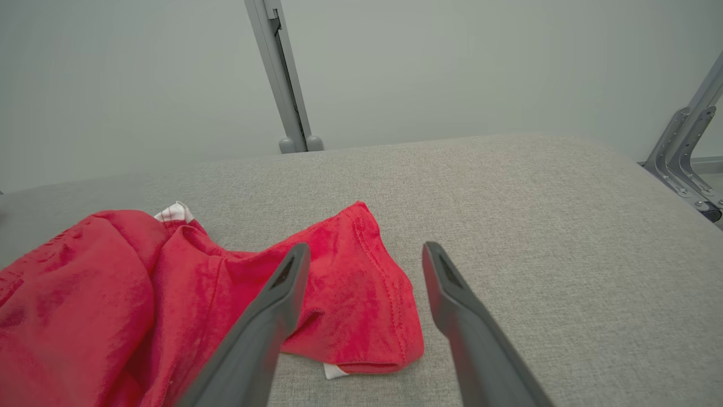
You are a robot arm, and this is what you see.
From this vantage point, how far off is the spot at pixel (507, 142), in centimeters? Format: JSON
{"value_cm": 35.1}

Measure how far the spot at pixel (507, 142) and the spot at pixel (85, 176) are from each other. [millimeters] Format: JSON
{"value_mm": 1044}

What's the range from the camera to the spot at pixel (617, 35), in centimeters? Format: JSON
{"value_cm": 54.7}

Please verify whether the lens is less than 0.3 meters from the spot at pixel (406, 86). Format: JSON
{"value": false}

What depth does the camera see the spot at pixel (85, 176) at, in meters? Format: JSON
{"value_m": 0.754}

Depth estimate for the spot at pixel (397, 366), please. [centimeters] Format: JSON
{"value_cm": 14.7}

